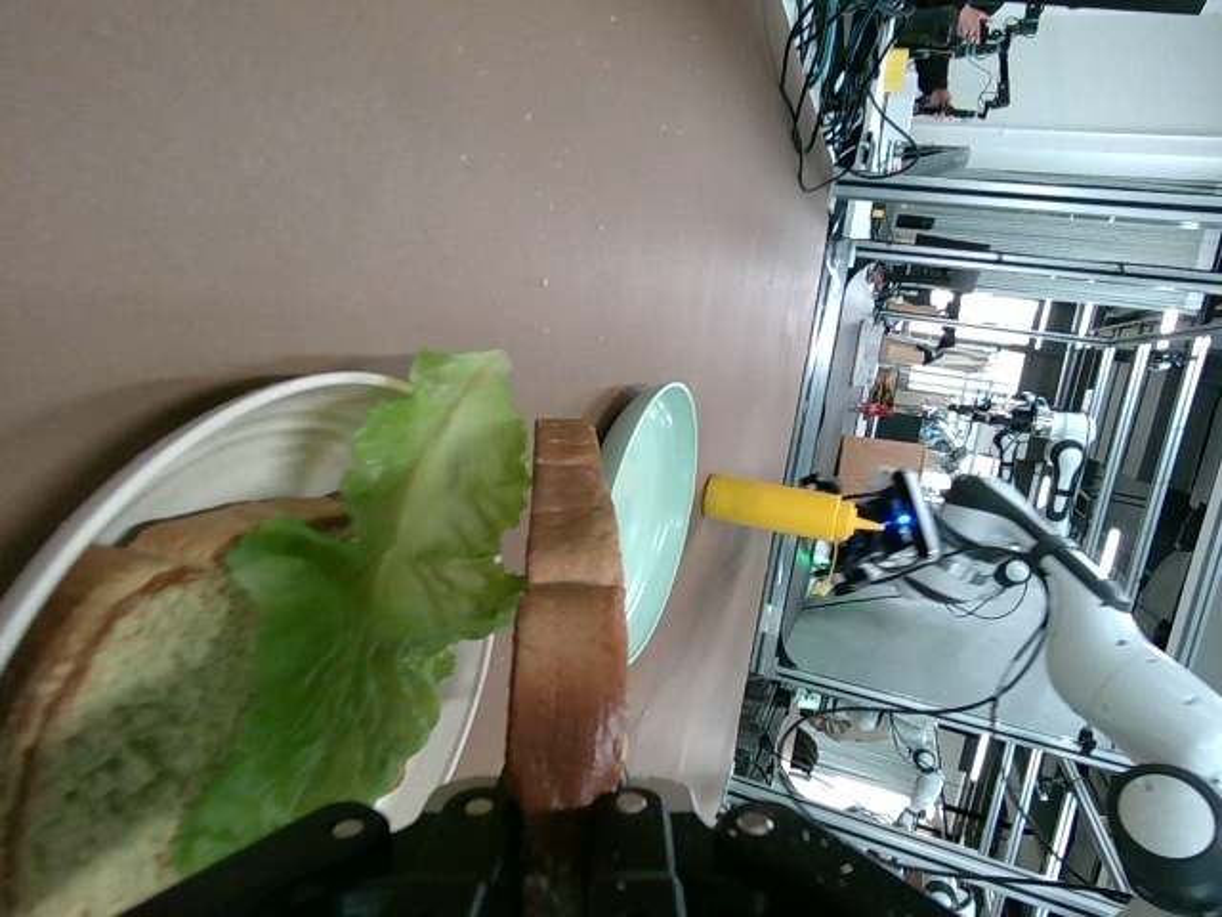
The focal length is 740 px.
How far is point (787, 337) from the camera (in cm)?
112.7
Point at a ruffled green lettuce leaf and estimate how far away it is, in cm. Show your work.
Position in the image: (373, 633)
Opposite edges: (178, 862), (507, 386)
Size in the image = sqrt((507 - 178)^2 + (862 - 386)^2) = 579 px
Physical size ≈ 15.5 cm
Distance from the camera = focal length * physical size / size in the image = 740 * 15.5 / 579 = 19.8 cm
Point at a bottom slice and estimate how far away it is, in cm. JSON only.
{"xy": [115, 726], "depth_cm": 15.3}
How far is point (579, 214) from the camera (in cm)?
38.1
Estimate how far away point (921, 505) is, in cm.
75.1
